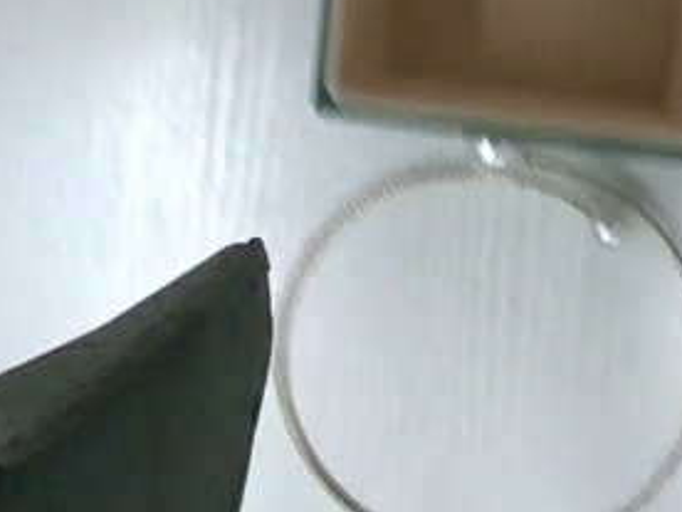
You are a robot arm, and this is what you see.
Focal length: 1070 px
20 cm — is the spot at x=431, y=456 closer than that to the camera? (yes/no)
No
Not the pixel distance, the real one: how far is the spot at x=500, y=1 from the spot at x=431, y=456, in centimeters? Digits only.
11.9
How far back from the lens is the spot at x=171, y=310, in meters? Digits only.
0.119
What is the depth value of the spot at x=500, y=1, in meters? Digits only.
0.252
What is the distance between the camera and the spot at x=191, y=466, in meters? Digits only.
0.119
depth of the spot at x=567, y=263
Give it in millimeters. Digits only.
265
